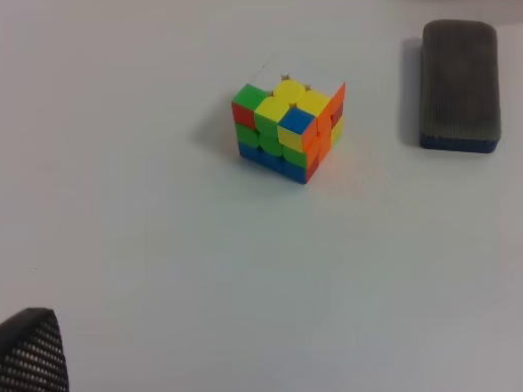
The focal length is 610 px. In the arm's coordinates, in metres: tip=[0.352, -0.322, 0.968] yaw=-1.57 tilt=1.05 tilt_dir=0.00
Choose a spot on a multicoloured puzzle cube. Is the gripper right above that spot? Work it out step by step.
Multicoloured puzzle cube: pixel (288, 129)
Going straight down, the gripper lands: below the picture
Gap right in the picture ~ -0.006 m
Gap up in the picture ~ 0.173 m
Picture right, in the arm's axes = (cos(yaw), sin(yaw)) = (cos(-1.57), sin(-1.57)) = (0.001, -1.000)
Picture up, in the arm's axes = (-sin(yaw), cos(yaw)) = (1.000, 0.001)
Move = gap right * picture right + gap up * picture up = -0.006 * (0.001, -1.000) + 0.173 * (1.000, 0.001) = (0.173, 0.006) m
Target = tip + move = (0.352, -0.322) + (0.173, 0.006) = (0.525, -0.316) m
Length of the move = sqrt(0.173**2 + 0.006**2) = 0.173 m
Lined up (within 0.02 m)? 0.173 >= 0.02, so no
